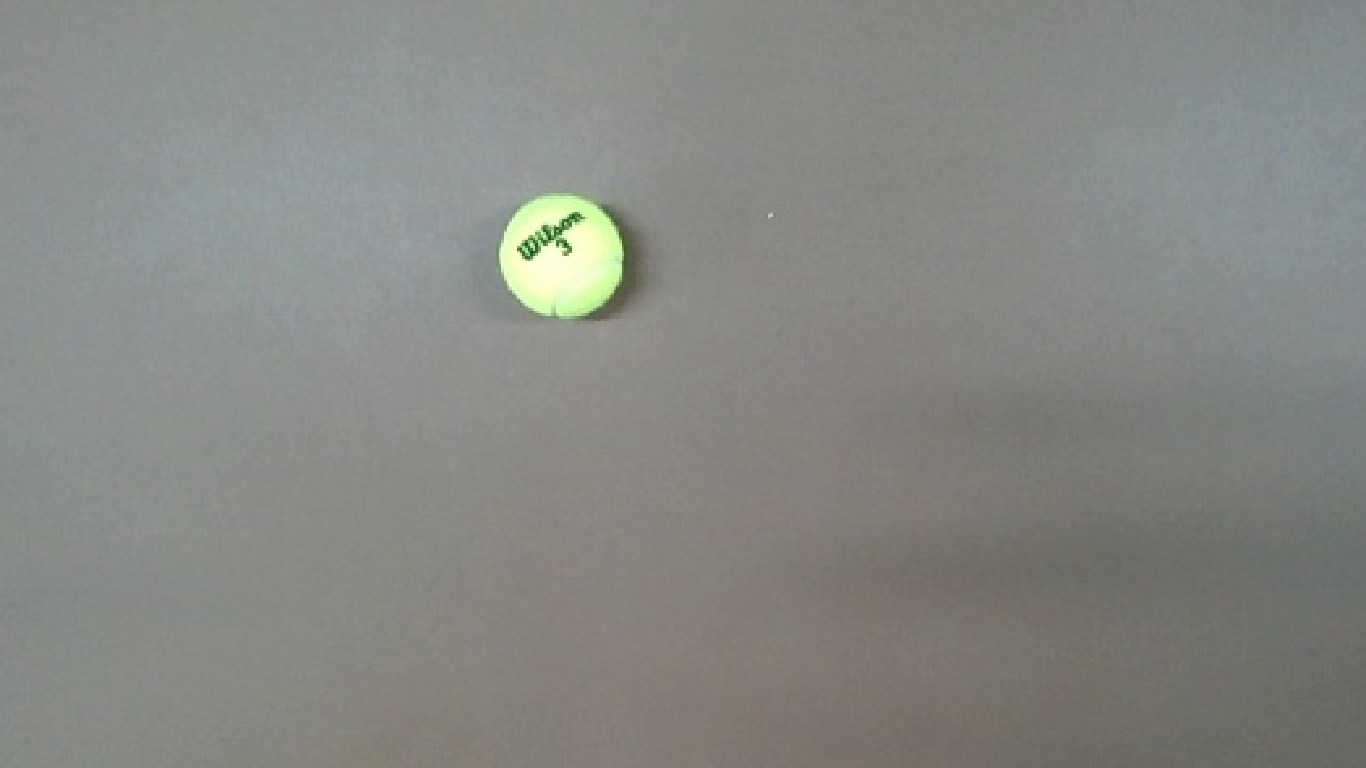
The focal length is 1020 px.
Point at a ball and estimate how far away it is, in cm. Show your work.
Pixel: (562, 246)
Edges: (561, 194), (561, 317)
Span in pixels = 317 - 194 = 123 px
True span ≈ 6.6 cm
Depth = focal length × true span / span in pixels = 1020 × 6.6 / 123 = 54.7 cm
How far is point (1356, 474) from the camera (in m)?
0.63
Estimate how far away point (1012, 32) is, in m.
0.58
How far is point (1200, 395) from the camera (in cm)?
62.2
